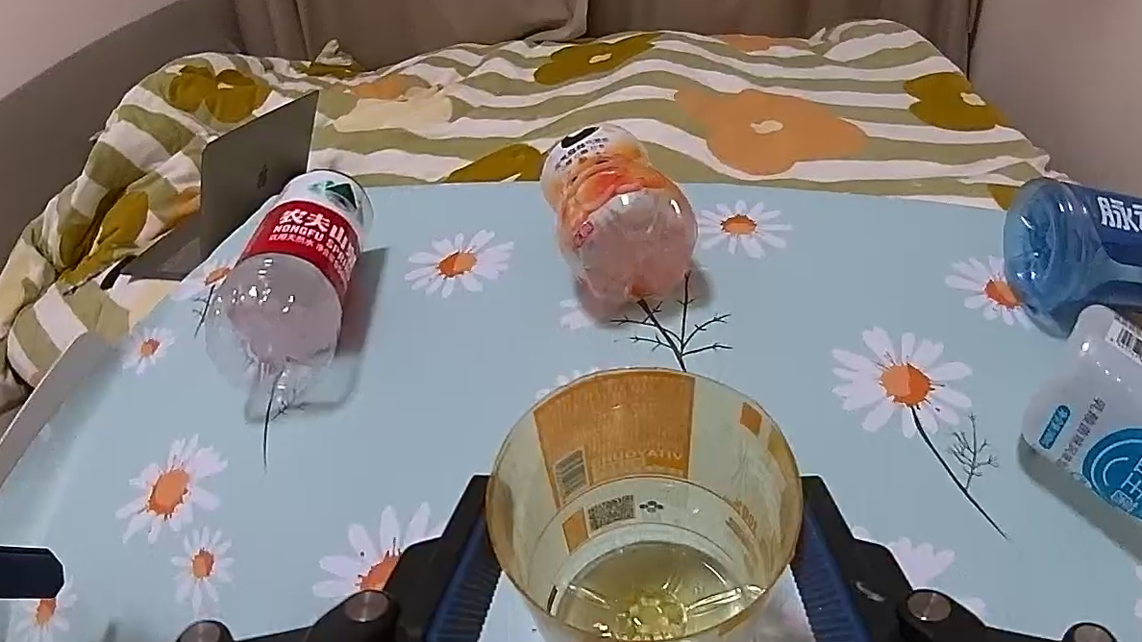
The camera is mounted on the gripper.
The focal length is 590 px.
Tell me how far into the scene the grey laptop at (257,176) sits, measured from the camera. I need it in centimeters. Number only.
71.7
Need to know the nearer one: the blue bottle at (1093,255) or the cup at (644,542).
cup
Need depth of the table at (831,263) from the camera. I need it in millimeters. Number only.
287
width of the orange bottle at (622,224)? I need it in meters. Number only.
0.056
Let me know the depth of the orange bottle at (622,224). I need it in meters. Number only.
0.237
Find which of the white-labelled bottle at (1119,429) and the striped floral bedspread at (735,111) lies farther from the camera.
striped floral bedspread
